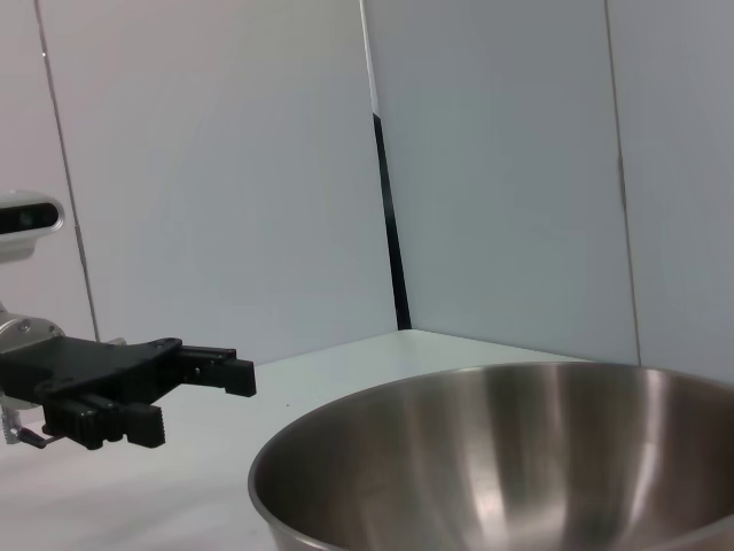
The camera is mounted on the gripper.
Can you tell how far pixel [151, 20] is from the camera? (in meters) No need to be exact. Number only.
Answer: 0.82
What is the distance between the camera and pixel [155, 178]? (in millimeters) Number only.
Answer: 831
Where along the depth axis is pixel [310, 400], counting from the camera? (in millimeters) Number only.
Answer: 721
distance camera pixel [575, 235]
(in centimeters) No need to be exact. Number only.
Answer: 71
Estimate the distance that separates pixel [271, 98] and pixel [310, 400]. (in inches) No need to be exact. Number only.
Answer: 16
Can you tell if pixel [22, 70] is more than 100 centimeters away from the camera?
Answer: No.
